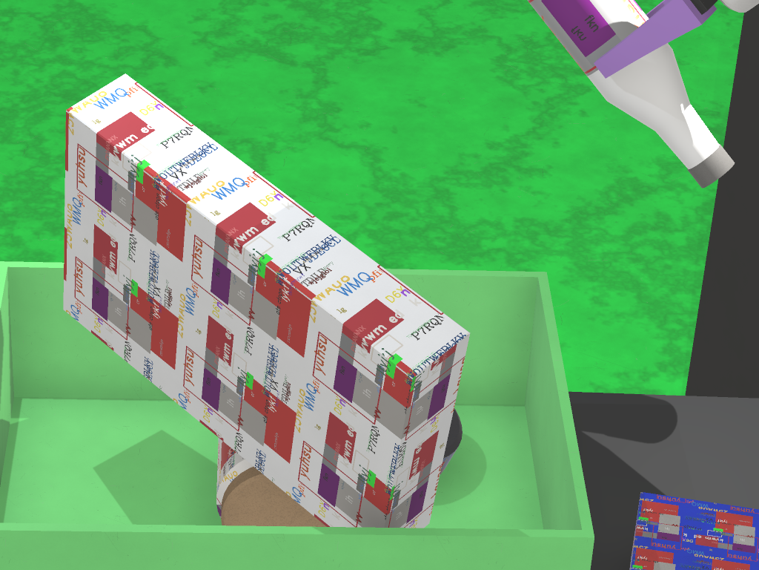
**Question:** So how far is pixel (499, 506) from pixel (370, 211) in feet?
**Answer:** Approximately 6 ft.

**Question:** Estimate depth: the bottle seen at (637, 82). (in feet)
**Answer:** Maybe 5 ft.

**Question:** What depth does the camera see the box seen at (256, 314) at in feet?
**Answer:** Somewhere near 5 ft.

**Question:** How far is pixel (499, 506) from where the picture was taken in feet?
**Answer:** Approximately 5 ft.

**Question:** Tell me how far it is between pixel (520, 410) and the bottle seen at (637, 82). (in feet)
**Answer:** 1 ft or so.

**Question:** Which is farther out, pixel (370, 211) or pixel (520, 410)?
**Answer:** Pixel (370, 211) is the more distant one.

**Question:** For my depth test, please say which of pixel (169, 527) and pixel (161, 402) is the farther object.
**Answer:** I think pixel (161, 402).

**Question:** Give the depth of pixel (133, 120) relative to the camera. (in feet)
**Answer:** About 5 ft.

